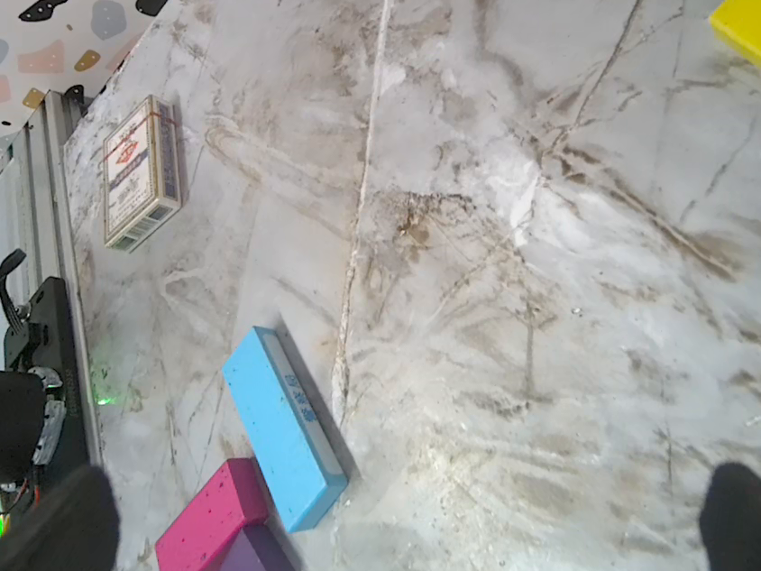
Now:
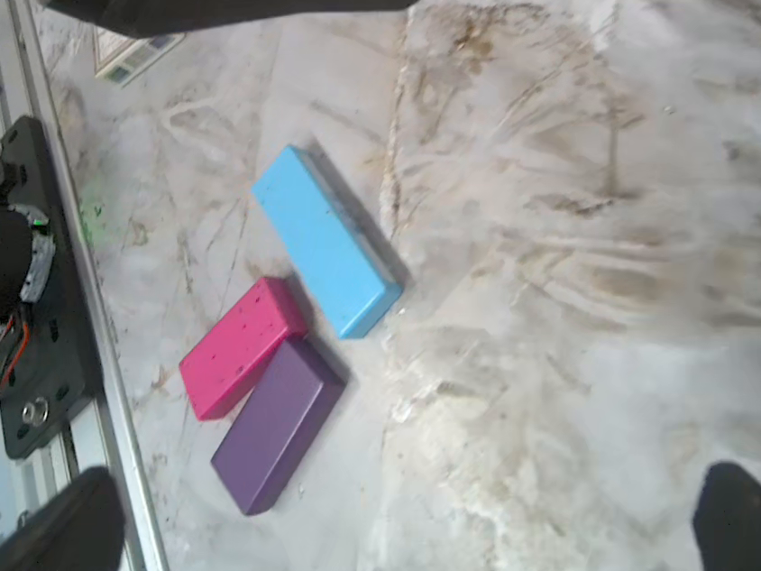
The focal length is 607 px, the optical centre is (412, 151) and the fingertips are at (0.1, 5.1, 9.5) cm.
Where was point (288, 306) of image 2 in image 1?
[249, 491]
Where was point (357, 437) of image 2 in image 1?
out of view
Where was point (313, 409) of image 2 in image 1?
out of view
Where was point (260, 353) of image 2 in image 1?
[220, 541]
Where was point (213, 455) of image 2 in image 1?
out of view
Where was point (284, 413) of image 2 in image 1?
out of view
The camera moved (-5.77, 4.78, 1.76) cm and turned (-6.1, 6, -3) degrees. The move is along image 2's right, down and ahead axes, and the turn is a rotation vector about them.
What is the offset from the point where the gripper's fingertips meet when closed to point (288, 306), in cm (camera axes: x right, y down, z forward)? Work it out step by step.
In image 1: (249, 491)
Lens distortion: small
Without the rotation = (249, 491) rotated by (6.1, -6, 3) degrees = (173, 410)
Shift in x = 173 − 288 = -115 px
Pixels from centre = 173 − 412 = -239 px
Depth = (focal length × move right − pixels from centre × move ahead) ÷ shift = (607 × (-5.77) − (-239) × 1.76) ÷ (-115) = (-3502.39 − (-420.64)) ÷ (-115) = -3081.75 ÷ (-115) = 26.8 cm
Right of the camera ≈ -5.5 cm
Down from the camera ≈ 6.4 cm
Offset = (right, down, depth) − fingertips = (-5.5, 6.4, 26.8) − (0.1, 5.1, 9.5) = (-5.6, 1.3, 17.3) cm
Between the fingers? no
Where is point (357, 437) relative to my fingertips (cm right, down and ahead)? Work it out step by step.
In image 1: out of view, so can't triangulate
Estimated depth ≈ 24.5 cm
Right of the camera ≈ -2.2 cm
Down from the camera ≈ 10.8 cm
Offset = (right, down, depth) − fingertips = (-2.2, 10.8, 24.5) − (0.1, 5.1, 9.5) = (-2.3, 5.7, 15.0) cm
Between the fingers? no
